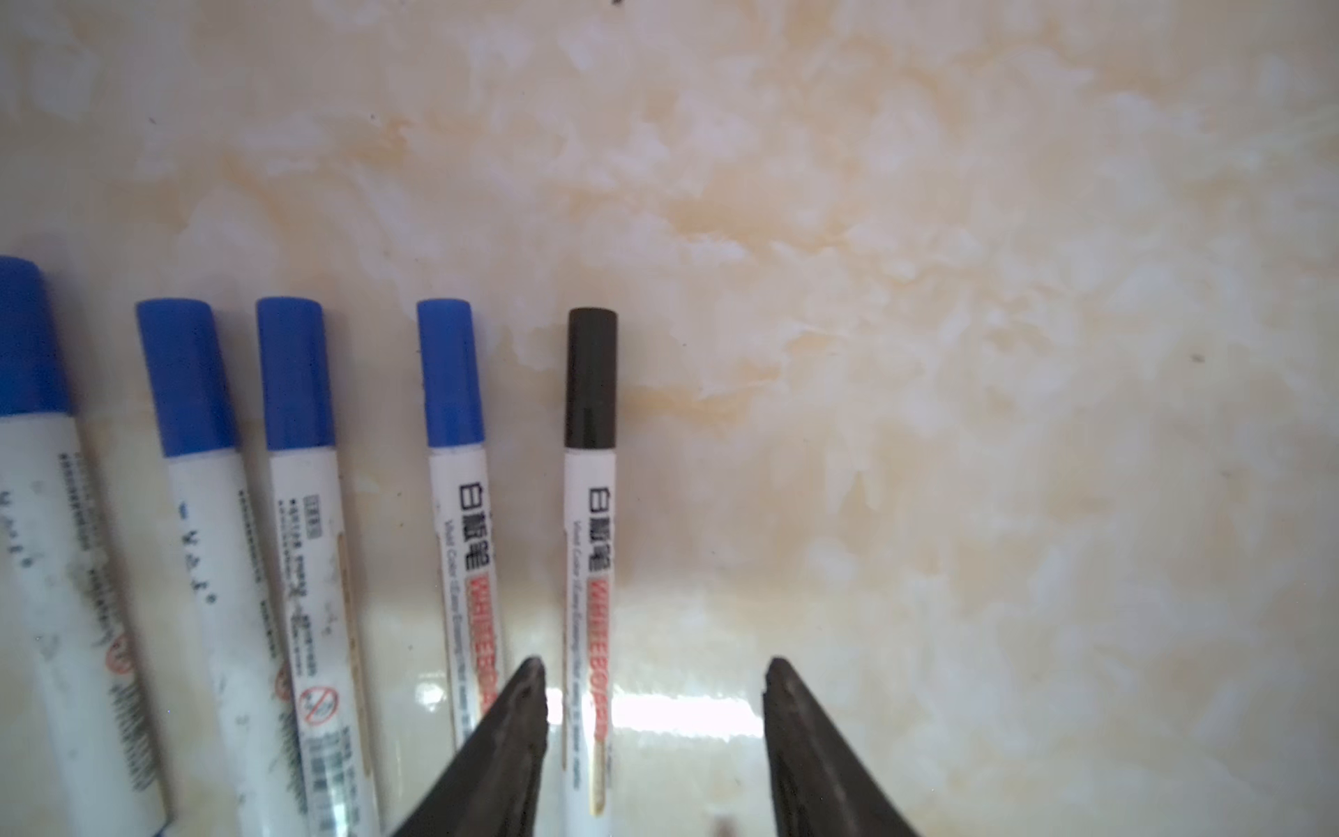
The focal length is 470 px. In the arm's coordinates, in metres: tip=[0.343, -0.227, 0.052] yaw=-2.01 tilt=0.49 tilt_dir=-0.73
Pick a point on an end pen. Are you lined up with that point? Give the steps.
End pen: at (588, 552)
Where the gripper would land: (625, 606)
Error right in the picture ≈ -0.012 m
Error up in the picture ≈ 0.018 m
Picture right, in the arm's axes = (cos(yaw), sin(yaw)) = (cos(-2.01), sin(-2.01)) = (-0.425, -0.905)
Picture up, in the arm's axes = (-sin(yaw), cos(yaw)) = (0.905, -0.425)
Move = error right × picture right + error up × picture up = -0.012 × (-0.425, -0.905) + 0.018 × (0.905, -0.425) = (0.021, 0.003) m
New position = tip + move = (0.343, -0.227) + (0.021, 0.003) = (0.364, -0.224) m
Length of the move = √(0.021² + 0.003²) = 0.021 m
Lined up (within 0.02 m)? 0.021 ≥ 0.02, so no
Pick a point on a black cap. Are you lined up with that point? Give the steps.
Black cap: at (591, 377)
Where the gripper would land: (625, 606)
Error right in the picture ≈ -0.011 m
Error up in the picture ≈ 0.060 m
Picture right, in the arm's axes = (cos(yaw), sin(yaw)) = (cos(-2.01), sin(-2.01)) = (-0.425, -0.905)
Picture up, in the arm's axes = (-sin(yaw), cos(yaw)) = (0.905, -0.425)
Move = error right × picture right + error up × picture up = -0.011 × (-0.425, -0.905) + 0.060 × (0.905, -0.425) = (0.059, -0.016) m
New position = tip + move = (0.343, -0.227) + (0.059, -0.016) = (0.402, -0.243) m
Length of the move = √(0.059² + (-0.016)²) = 0.061 m
Lined up (within 0.02 m)? 0.061 ≥ 0.02, so no
